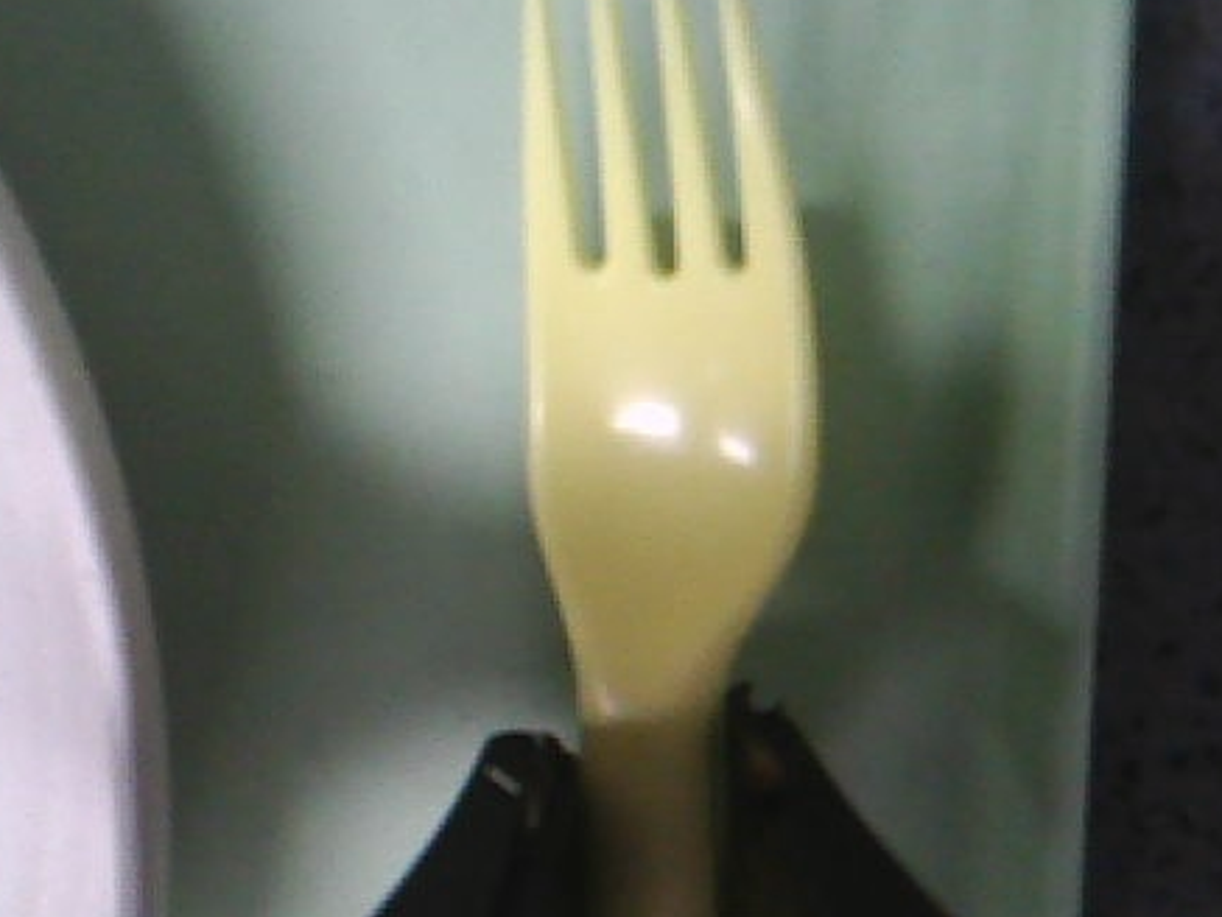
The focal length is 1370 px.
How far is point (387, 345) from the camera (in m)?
0.127
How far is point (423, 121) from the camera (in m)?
0.122
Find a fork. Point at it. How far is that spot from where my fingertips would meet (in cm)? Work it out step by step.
Where the fingertips would meet: at (655, 837), depth ≈ 11.7 cm
Fork: at (669, 373), depth ≈ 10.8 cm
Ahead = object depth - fingertip depth = 10.8 - 11.7 = -0.9 cm
Right of the fingertips ≈ 0.1 cm
Down from the fingertips ≈ -3.9 cm
Distance = √(ahead² + right² + down²) = √((-0.9)² + 0.1² + (-3.9)²) = 4.0 cm
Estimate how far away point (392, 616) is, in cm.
13.2
